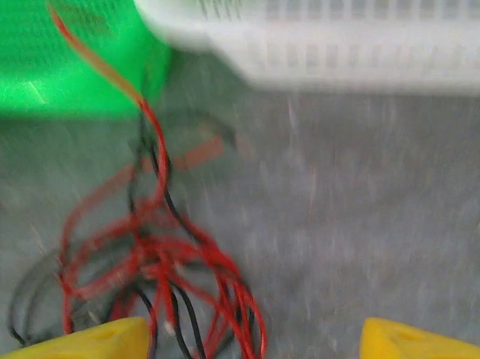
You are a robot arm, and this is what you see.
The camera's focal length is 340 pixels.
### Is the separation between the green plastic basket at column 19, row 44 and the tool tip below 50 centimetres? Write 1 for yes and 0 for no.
1

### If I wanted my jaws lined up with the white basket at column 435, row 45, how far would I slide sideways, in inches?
3 inches right.

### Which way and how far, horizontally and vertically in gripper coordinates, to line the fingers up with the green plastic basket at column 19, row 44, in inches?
8 inches left, 3 inches up.

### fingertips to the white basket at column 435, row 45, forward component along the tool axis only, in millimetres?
About 75 millimetres.

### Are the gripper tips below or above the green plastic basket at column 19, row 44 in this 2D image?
Below.

